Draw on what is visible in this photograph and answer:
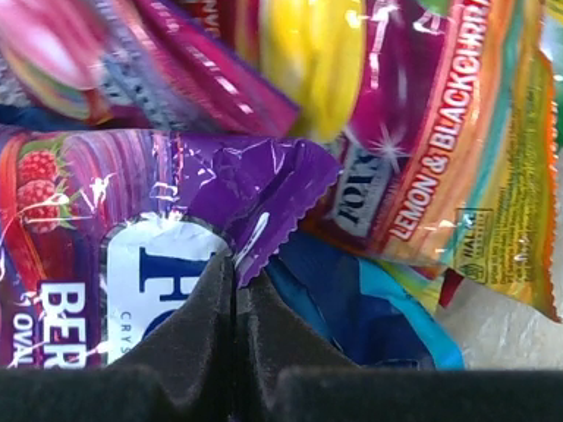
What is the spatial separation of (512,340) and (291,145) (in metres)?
0.129

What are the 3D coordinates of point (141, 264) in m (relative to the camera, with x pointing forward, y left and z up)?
(0.137, 0.034, -0.013)

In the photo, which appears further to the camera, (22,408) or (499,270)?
(499,270)

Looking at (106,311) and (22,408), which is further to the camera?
(106,311)

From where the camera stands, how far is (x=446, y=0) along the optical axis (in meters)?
0.129

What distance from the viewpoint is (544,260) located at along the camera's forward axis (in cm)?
14.3

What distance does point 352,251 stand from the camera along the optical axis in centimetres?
16.8

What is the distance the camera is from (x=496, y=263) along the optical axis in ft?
0.478

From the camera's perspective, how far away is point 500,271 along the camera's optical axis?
146mm

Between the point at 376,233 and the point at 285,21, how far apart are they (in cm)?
5.9

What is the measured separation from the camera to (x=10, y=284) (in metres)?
0.137

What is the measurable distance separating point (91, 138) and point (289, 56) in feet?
0.175

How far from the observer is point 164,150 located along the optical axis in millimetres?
137

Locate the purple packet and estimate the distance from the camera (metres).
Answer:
(27,246), 0.136 metres

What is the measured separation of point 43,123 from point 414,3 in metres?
0.124

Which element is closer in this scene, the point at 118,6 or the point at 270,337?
the point at 270,337

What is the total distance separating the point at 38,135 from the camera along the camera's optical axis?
0.480 ft

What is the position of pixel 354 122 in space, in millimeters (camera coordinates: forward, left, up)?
(144, -18, 22)
